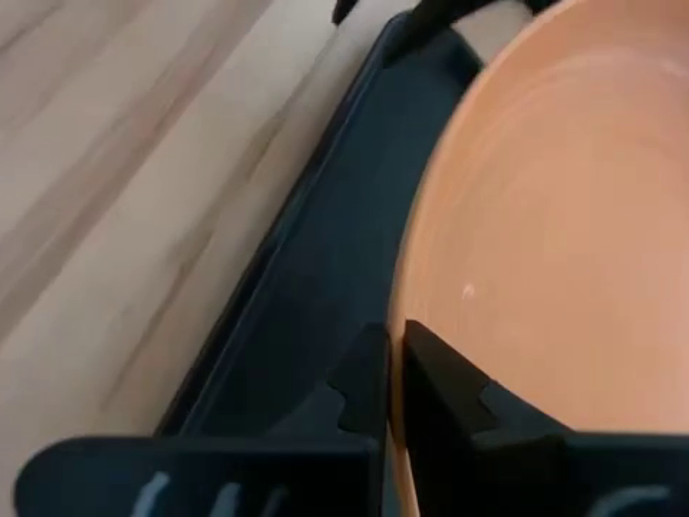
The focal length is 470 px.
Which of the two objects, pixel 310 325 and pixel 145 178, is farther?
pixel 310 325

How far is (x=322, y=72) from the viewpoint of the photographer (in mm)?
315

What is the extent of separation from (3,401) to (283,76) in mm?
228

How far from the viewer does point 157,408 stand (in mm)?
211

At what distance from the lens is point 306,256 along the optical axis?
0.902 ft

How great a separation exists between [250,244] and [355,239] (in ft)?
0.239

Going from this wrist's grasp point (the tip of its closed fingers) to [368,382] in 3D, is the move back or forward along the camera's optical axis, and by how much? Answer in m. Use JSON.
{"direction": "back", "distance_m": 0.036}

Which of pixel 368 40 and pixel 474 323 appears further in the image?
pixel 368 40

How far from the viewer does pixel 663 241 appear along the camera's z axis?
0.174 metres

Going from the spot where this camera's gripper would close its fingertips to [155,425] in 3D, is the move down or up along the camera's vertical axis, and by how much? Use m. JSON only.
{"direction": "down", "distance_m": 0.057}

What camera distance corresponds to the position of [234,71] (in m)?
0.274

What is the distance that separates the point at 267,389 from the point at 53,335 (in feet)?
0.338

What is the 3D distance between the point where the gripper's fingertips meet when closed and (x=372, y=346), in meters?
0.022

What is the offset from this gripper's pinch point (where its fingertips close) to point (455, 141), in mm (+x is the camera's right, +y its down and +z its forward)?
(20, -50, 12)

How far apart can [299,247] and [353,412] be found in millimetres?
214

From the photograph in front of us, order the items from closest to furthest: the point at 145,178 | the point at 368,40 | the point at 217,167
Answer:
the point at 145,178 → the point at 217,167 → the point at 368,40

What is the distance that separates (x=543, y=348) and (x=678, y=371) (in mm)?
65

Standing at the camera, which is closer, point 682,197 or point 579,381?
point 579,381

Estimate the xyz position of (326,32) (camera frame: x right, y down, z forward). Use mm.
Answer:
(-13, -159, 326)

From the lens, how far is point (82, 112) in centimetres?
21.9

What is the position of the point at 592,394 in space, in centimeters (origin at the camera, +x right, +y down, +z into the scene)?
(8.3, 4.6, 15.6)

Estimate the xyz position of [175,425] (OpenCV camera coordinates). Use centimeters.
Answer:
(-7.6, 7.5, 20.7)

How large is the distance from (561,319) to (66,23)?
0.256 metres

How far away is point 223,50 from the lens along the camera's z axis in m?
0.273

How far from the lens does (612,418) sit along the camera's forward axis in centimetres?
15.8

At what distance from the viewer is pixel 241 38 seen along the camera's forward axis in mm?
282

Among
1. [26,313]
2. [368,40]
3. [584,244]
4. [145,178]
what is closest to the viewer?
[584,244]
